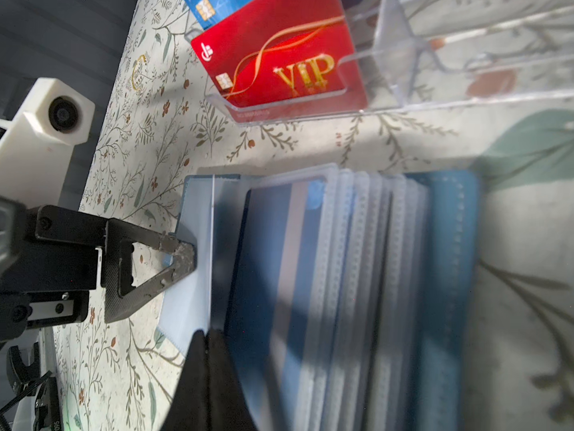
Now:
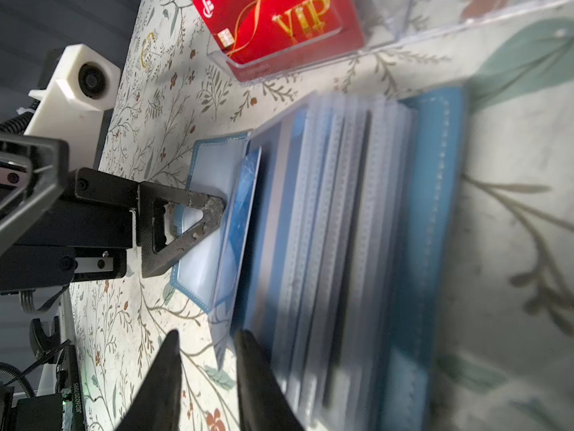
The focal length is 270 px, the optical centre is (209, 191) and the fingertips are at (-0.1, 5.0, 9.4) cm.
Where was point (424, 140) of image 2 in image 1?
[438, 221]
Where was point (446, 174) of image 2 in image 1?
[462, 261]
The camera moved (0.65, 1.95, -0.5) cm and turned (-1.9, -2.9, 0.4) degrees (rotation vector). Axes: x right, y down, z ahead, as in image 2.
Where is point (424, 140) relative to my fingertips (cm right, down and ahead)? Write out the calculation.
Same point in image 1: (438, 221)
Lens distortion: small, but non-square pixels can throw off triangulation
Depth by eye ≈ 7.8 cm
Right of the camera = (x - centre x) * depth / focal length = (424 - 209) * 7.8 / 270 = 6.2 cm
Down from the camera = (y - centre y) * depth / focal length = (140 - 191) * 7.8 / 270 = -1.5 cm
From the fingertips = (right, down, depth) - fingertips = (6.2, -1.5, 7.8) - (-0.1, 5.0, 9.4) = (6.3, -6.5, -1.6) cm
Between the fingers? no
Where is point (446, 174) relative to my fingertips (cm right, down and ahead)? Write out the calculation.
Same point in image 1: (462, 261)
Lens distortion: small
Corrected for the turn = (462, 261) rotated by (1.9, 2.9, -0.4) degrees = (487, 253)
Parallax in y = 253 - 174 = 79 px
Pixels from centre = 253 - 191 = 62 px
Depth = (focal length * move down - pixels from centre * move ahead) / parallax = (270 * 1.95 - 62 * (-0.5)) / 79 = (526.5 - (-31)) / 79 = 557.5 / 79 = 7.1 cm
Right of the camera = (x - centre x) * depth / focal length = (446 - 209) * 7.1 / 270 = 6.2 cm
Down from the camera = (y - centre y) * depth / focal length = (174 - 191) * 7.1 / 270 = -0.4 cm
From the fingertips = (right, down, depth) - fingertips = (6.2, -0.4, 7.1) - (-0.1, 5.0, 9.4) = (6.3, -5.4, -2.3) cm
Between the fingers? no
